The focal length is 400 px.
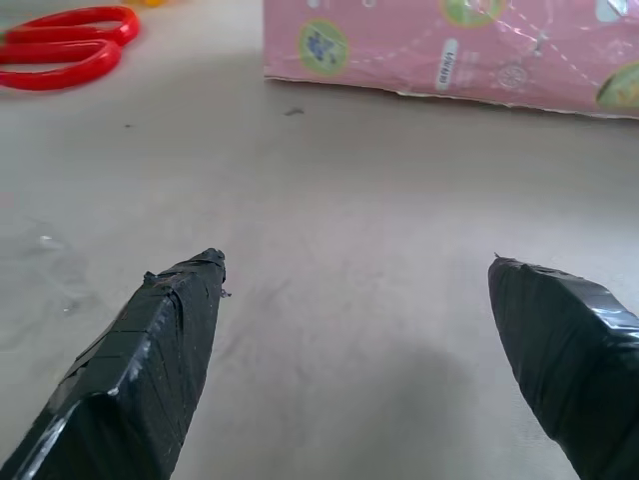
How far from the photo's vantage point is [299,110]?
189 mm

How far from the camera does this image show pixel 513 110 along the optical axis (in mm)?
184

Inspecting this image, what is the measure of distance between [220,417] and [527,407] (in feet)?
0.244

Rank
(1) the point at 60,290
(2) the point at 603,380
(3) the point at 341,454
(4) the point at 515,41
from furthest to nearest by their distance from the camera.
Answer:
(4) the point at 515,41 > (1) the point at 60,290 > (3) the point at 341,454 > (2) the point at 603,380

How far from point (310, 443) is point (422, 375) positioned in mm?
33

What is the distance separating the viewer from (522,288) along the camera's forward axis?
8.4 cm

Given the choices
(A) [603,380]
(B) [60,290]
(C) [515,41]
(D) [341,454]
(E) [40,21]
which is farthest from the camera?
(E) [40,21]

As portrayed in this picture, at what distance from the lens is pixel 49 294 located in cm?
12.1

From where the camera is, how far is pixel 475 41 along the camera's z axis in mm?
167

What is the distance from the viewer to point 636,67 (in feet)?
0.525

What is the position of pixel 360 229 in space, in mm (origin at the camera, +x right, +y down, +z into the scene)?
(17, -4, 139)

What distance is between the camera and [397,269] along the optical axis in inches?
4.99

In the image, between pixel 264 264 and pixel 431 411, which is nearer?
pixel 431 411

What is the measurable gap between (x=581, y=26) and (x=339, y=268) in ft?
0.461

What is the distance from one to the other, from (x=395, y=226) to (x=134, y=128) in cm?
13.1

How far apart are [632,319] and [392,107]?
147 mm

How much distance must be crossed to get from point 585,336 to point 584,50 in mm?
150

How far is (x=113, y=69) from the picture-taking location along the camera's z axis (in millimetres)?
227

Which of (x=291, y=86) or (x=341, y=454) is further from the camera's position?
(x=291, y=86)

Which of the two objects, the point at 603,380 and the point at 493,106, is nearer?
the point at 603,380

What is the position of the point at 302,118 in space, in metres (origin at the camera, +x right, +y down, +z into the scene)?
(-0.005, -0.057, 0.185)

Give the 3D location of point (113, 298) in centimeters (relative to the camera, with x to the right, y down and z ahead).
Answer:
(-6.2, 1.8, 12.0)

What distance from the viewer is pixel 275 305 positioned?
11.9 centimetres
